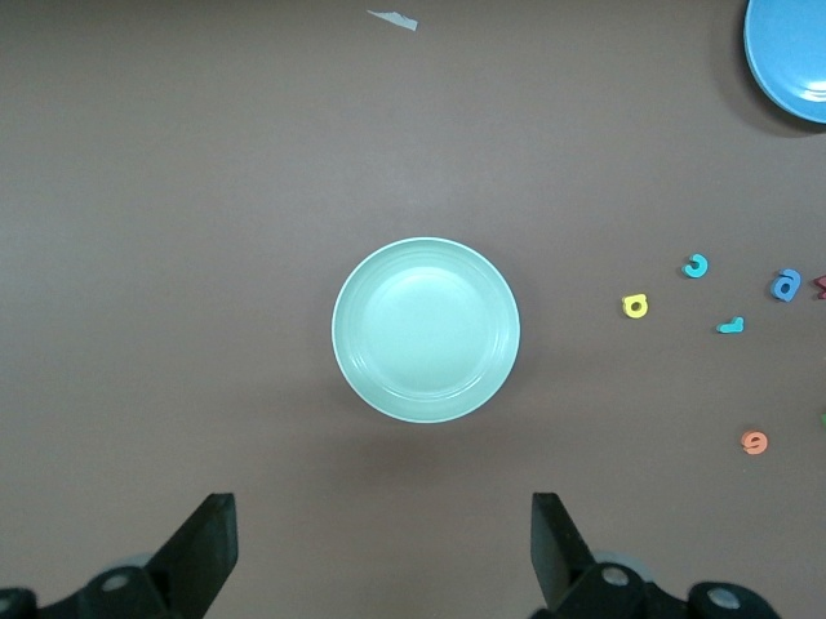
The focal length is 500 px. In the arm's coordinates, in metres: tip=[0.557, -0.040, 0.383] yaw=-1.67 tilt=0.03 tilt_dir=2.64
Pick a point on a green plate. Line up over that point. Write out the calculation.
Green plate: pixel (426, 332)
Going straight down, the gripper lands at: (412, 330)
Gap right in the image ≈ 0.015 m
Gap up in the image ≈ -0.002 m
Image right, in the arm's axes = (cos(yaw), sin(yaw)) = (cos(-1.67), sin(-1.67)) = (-0.099, -0.995)
Image up, in the arm's axes = (-sin(yaw), cos(yaw)) = (0.995, -0.099)
Move = gap right * image right + gap up * image up = 0.015 * (-0.099, -0.995) + (-0.002) * (0.995, -0.099) = (-0.003, -0.015) m
Target = tip + move = (0.557, -0.040) + (-0.003, -0.015) = (0.554, -0.055) m
Distance to move = sqrt((-0.003)^2 + (-0.015)^2) = 0.015 m
Lined up before the move (within 0.02 m)? 0.015 < 0.02, so yes
